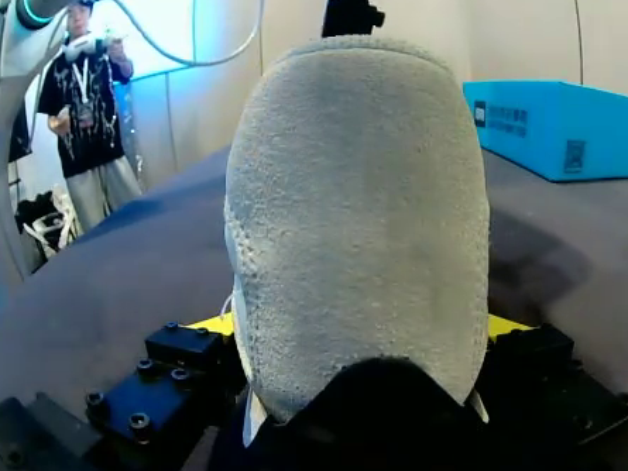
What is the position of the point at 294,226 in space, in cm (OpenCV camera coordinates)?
(-0.4, -0.2, 6.4)

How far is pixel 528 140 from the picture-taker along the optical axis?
0.343 meters

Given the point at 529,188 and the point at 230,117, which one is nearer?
the point at 529,188

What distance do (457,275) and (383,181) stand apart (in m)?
0.027

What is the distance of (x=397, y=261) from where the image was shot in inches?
2.37

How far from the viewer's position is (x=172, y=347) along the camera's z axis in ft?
0.245

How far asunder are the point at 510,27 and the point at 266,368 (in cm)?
202.4

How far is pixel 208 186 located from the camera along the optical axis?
44.2 centimetres

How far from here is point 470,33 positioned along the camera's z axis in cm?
128.4

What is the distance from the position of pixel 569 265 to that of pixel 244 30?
6.649ft

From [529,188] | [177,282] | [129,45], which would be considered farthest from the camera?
[129,45]

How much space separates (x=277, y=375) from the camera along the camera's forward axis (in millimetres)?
68

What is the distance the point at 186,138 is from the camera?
1775 mm

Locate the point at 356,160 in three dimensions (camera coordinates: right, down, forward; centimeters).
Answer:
(0.9, -1.6, 6.1)

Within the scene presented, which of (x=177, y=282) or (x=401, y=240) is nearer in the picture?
(x=401, y=240)

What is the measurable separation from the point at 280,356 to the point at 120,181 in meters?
1.553

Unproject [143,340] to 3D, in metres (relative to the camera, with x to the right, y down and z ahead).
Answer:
(-0.106, 0.066, 0.152)

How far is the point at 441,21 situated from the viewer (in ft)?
4.145

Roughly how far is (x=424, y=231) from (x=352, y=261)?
0.65 inches

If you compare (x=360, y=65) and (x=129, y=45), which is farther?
(x=129, y=45)

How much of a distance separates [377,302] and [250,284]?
2.9 cm

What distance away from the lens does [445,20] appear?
1259mm

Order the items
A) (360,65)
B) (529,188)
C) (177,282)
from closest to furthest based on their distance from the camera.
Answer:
(360,65) < (177,282) < (529,188)
